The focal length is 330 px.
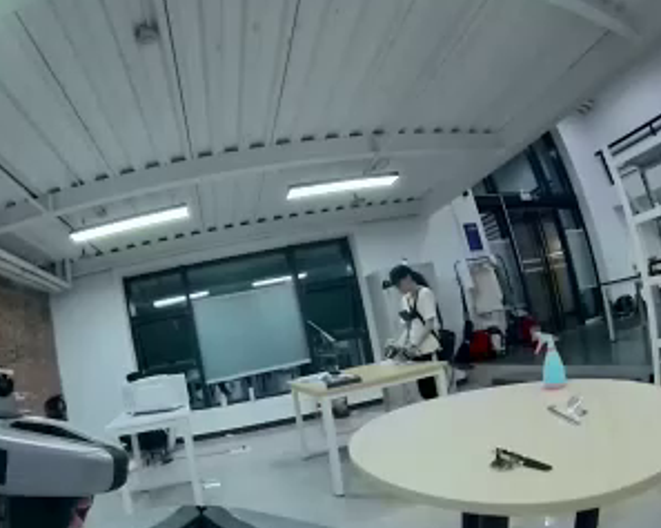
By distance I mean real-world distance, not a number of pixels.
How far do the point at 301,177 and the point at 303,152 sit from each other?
2.328 ft

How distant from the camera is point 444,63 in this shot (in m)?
2.62

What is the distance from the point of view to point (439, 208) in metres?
5.25

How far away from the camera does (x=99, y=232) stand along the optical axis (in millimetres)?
2623

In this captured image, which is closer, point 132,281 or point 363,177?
point 363,177

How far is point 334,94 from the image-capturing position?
2653 millimetres

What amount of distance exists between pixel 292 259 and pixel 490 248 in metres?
3.55

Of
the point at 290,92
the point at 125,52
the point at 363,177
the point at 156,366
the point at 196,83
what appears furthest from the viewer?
the point at 156,366

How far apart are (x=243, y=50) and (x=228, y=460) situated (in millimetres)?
3517

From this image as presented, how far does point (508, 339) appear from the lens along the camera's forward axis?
530.0 centimetres

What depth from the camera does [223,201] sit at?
3.80 m

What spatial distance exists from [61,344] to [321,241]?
4119mm

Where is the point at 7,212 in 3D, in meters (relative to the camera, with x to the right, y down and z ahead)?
(-2.810, -0.623, 2.139)

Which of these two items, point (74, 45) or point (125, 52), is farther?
point (125, 52)

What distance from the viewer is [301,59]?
2.19 meters

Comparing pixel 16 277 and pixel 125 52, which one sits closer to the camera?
pixel 125 52

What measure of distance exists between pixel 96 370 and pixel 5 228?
92.37 inches

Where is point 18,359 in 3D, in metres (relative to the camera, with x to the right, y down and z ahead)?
(-3.316, 0.957, 2.485)

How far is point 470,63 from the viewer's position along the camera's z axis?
2.68m

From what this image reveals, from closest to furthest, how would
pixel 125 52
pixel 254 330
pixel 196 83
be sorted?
pixel 125 52
pixel 196 83
pixel 254 330

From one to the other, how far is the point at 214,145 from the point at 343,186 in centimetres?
126.1

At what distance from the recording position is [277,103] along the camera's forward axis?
2.54m

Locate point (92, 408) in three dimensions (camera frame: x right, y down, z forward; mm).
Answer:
(-3061, 1895, 3385)
